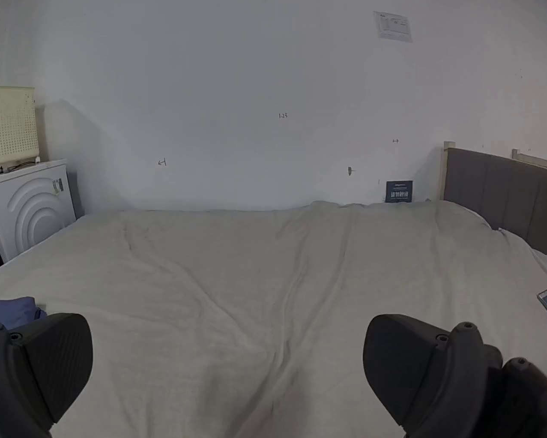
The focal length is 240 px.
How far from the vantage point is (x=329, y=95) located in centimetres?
110.0

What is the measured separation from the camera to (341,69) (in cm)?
105.6

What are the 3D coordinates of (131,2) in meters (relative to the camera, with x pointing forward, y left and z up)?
(0.829, 0.735, 1.221)

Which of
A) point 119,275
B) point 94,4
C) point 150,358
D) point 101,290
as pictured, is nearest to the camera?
point 150,358

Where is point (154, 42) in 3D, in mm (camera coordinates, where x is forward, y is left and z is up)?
(942, 584, 931)

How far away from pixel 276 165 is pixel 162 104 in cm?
67.6

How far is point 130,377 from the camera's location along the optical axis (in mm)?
319

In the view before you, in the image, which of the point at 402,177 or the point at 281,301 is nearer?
the point at 281,301

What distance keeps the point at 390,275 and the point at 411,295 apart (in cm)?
9.8

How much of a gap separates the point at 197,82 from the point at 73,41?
93.6 cm

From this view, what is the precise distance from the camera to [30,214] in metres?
0.756

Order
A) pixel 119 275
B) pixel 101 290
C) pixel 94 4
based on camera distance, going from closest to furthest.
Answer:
pixel 101 290
pixel 119 275
pixel 94 4

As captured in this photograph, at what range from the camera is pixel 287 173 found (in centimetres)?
122.0

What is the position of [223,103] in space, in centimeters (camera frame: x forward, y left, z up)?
(108.8, 22.9, 56.6)

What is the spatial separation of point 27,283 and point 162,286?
0.465 meters

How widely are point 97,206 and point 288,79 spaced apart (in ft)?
4.395

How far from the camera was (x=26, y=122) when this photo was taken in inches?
32.37

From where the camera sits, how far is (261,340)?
1.450 feet

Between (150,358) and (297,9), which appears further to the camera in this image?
(297,9)

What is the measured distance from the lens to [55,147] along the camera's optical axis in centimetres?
108.4

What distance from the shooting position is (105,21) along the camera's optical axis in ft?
2.782

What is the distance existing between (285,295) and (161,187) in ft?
3.179

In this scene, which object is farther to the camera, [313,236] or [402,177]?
[402,177]
